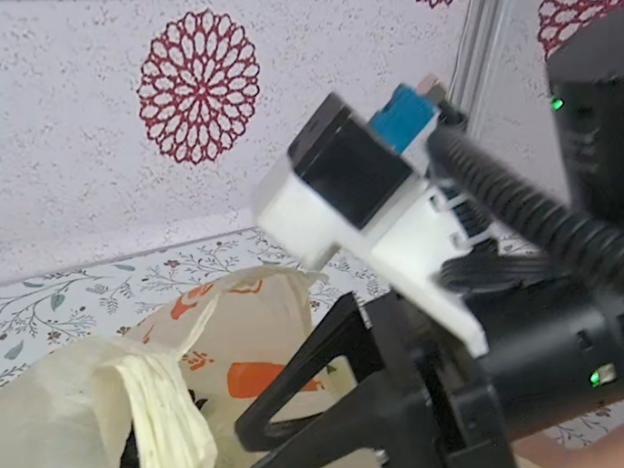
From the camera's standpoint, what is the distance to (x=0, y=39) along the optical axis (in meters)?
0.604

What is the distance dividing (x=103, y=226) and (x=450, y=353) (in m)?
0.618

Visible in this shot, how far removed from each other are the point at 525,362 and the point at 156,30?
0.610 meters

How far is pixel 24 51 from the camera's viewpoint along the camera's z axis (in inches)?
24.45

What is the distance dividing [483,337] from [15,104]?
58.5 cm

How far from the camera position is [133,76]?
2.310ft

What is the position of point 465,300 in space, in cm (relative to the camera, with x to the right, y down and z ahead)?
(5.0, 2.2, 21.1)

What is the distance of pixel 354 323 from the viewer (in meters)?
0.238

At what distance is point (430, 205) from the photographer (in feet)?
0.621

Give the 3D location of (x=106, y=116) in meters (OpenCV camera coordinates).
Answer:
(-0.237, -0.120, 0.697)

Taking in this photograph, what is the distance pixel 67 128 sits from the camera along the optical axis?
672mm

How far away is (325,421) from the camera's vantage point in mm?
200

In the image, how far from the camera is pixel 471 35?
3.309 ft

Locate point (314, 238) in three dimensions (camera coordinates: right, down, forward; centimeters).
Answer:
(-0.1, 0.2, 18.3)

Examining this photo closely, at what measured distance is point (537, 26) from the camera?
95.5 centimetres

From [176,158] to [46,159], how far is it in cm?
16.1
